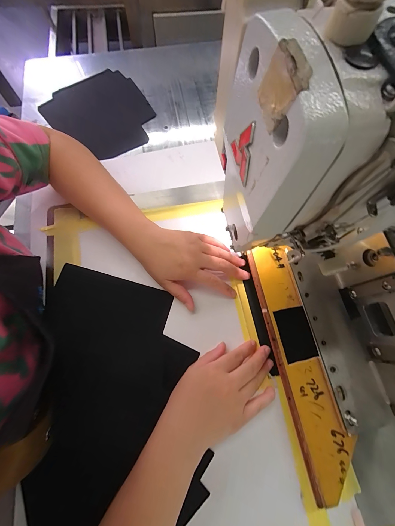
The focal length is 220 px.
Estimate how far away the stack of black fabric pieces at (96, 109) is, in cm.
43.1
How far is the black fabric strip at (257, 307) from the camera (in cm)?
31.5
